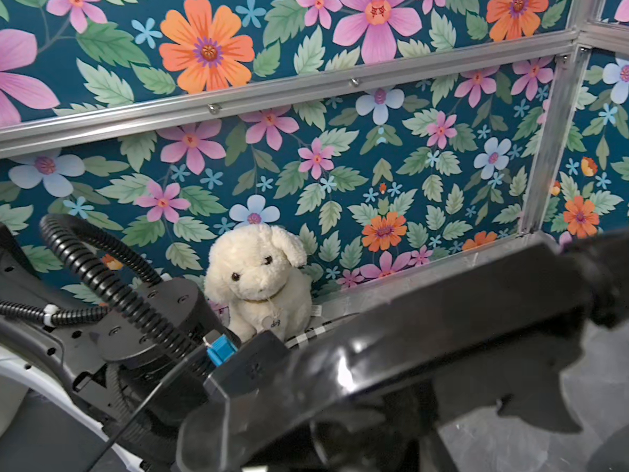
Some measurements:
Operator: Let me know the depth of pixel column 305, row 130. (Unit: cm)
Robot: about 59.3 centimetres
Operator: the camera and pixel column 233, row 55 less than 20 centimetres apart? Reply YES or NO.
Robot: NO
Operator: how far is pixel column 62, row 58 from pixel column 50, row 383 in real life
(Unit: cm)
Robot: about 36.5 centimetres
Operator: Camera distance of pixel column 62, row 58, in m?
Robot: about 0.472 metres
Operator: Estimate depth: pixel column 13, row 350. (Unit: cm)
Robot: about 30.9 centimetres
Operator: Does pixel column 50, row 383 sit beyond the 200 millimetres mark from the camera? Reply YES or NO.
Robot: YES
